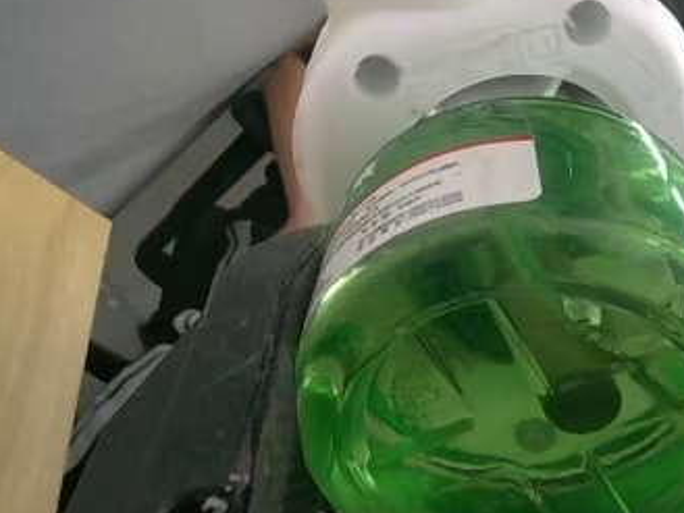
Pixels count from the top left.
### How far back from the lens is pixel (448, 389), in mm? Roughly is fine. Tell me briefly.
I'd estimate 72 mm.

### Nearer to camera: pixel (566, 3), or pixel (354, 428)? Tell me briefly.
Pretty sure it's pixel (354, 428).

### For this image, determine the depth of pixel (637, 79). Measure in mm. Roughly is fine. Tell me briefly.
Around 101 mm.

### At what distance from the camera does pixel (404, 219) appear, in mm? Roughly is fine. Tell me briefly.
Close to 70 mm.

### Looking at this photo, what's the depth of pixel (132, 129), in mm? Roughly is fine. Tell me briefly.
It's about 987 mm away.

### Looking at this photo, what's the depth of pixel (36, 345), in mm? Roughly is fine. Tell me briefly.
That's 451 mm.

### Give an estimate of the distance between pixel (36, 345) and pixel (448, 389). Measure in mm. Roughly is fine. Tell me briefly.
It's about 414 mm.

